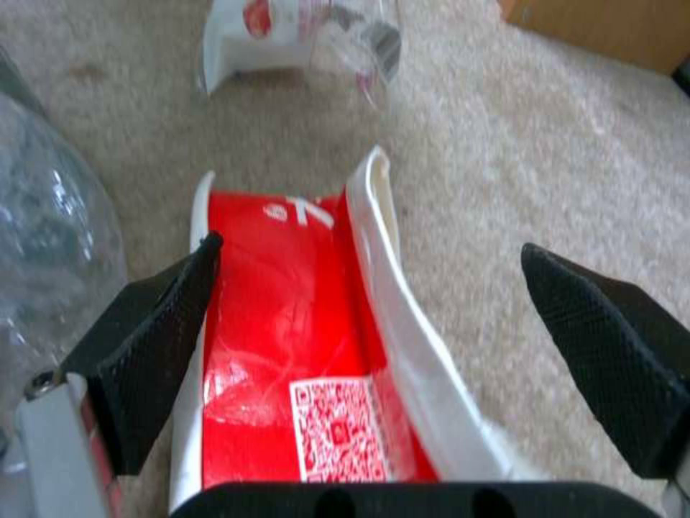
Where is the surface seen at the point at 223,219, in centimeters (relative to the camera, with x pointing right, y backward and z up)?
(-5.0, -14.4, 1.2)

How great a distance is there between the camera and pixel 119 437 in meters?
0.071

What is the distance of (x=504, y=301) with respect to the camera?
0.191 metres

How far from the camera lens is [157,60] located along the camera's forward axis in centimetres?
19.3

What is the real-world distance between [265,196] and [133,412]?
0.094 meters

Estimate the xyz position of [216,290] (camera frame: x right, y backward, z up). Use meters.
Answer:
(-0.048, -0.129, -0.008)

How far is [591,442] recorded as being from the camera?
6.49 inches

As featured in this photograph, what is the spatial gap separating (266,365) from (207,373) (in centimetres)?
1.9

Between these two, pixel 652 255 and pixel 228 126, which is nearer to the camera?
pixel 228 126

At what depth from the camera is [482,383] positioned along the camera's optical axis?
162 mm

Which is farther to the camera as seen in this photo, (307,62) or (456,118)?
(456,118)

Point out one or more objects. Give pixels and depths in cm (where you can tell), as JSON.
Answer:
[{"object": "red-white packet", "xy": [288, 324], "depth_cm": 13.2}, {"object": "clear green-labelled bottle", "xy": [43, 237]}]

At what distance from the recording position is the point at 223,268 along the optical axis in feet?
0.442

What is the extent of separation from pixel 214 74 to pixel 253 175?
47 millimetres

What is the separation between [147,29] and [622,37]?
0.556 metres

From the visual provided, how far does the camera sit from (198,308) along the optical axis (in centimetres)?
10.7

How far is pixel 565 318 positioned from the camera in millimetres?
98
